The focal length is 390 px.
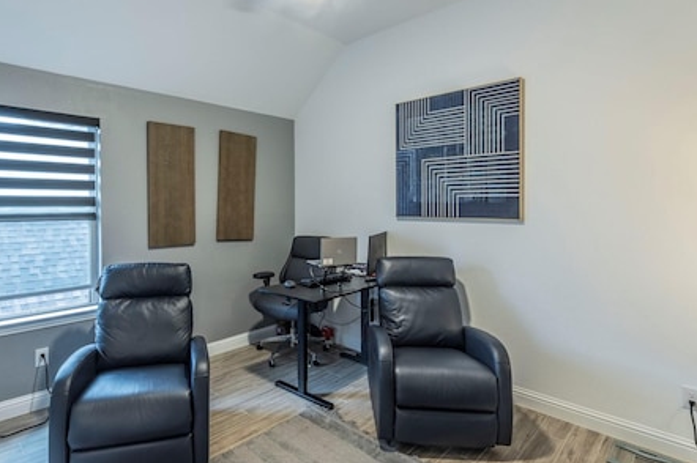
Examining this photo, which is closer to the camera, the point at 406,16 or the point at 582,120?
the point at 582,120

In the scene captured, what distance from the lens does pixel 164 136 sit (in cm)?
321

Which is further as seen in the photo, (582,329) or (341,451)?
(582,329)

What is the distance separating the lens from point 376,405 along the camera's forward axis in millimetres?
2486

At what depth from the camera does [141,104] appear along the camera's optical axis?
120 inches

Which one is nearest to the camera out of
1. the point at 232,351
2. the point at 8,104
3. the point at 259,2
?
the point at 8,104

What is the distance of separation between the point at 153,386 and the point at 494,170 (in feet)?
8.82

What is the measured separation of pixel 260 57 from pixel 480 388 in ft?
10.3

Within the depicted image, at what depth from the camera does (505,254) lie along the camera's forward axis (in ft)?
10.1

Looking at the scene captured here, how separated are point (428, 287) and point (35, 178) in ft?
9.94

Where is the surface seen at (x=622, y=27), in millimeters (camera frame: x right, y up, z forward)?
(1673, 1286, 2593)

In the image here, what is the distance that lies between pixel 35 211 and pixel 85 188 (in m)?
0.39

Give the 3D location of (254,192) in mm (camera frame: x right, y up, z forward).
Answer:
(-1036, 425, 4042)

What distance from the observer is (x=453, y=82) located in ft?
10.6

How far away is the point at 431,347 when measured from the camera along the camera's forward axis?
2894 mm

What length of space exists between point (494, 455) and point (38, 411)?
3.04 meters

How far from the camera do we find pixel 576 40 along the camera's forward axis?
8.99 ft

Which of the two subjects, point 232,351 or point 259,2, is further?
point 232,351

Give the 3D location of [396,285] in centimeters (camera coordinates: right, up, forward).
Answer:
(33, -40, 304)

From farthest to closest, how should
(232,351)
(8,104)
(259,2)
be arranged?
1. (232,351)
2. (259,2)
3. (8,104)

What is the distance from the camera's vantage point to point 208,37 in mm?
2994

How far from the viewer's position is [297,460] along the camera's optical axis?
7.53ft

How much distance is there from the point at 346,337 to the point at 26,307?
2770 mm
